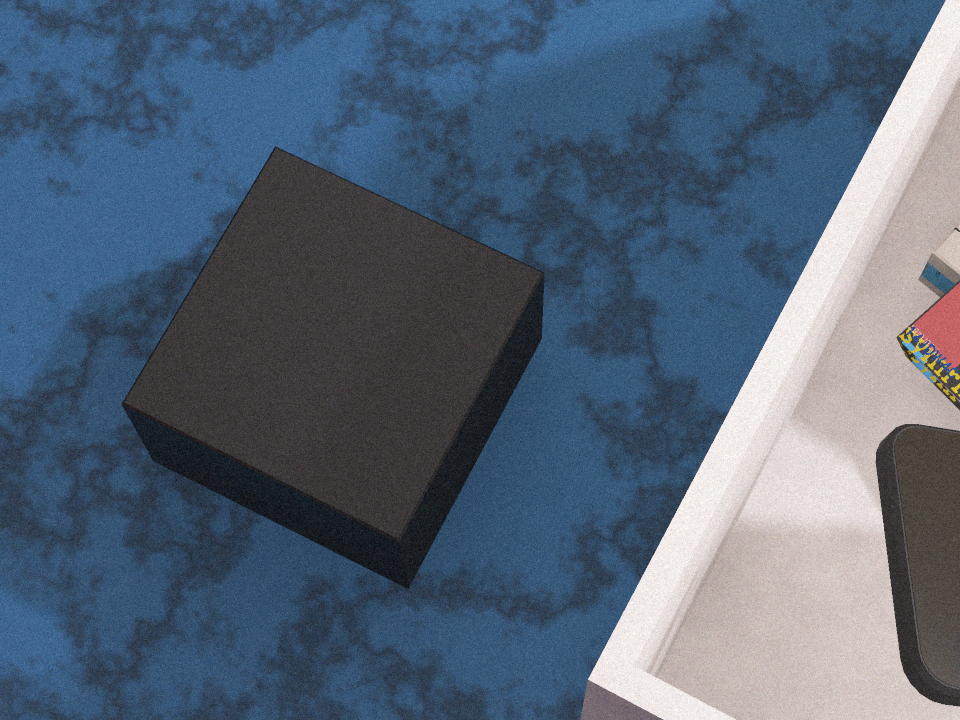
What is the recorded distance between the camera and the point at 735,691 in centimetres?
69.2

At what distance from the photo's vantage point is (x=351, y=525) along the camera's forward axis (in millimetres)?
659

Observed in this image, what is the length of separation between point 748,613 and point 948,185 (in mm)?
175

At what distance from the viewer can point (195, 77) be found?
2.538 feet

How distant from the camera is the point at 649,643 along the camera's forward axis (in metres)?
0.501

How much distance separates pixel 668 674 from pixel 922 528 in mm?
186

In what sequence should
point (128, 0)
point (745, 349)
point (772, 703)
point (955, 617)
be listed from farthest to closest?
point (128, 0) > point (745, 349) > point (772, 703) > point (955, 617)

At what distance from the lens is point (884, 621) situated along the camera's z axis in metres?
0.699

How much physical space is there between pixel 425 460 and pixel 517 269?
0.071 m

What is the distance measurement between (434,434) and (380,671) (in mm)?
93

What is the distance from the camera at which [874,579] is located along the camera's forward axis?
0.704m

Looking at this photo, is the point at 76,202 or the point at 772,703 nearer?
the point at 772,703

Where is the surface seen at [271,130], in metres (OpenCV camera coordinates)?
(-0.077, -0.084, 0.766)

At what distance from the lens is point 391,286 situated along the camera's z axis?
67.5 cm

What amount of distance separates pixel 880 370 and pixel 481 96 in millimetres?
177

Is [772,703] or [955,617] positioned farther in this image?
[772,703]

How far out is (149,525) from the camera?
717 millimetres

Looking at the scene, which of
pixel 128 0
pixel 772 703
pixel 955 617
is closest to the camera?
pixel 955 617

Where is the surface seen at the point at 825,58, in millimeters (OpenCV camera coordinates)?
(128, -112, 773)

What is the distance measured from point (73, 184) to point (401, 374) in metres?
0.170

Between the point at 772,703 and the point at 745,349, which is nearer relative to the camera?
the point at 772,703

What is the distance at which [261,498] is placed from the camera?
690 millimetres

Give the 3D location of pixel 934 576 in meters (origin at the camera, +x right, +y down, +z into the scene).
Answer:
(0.113, 0.054, 0.520)
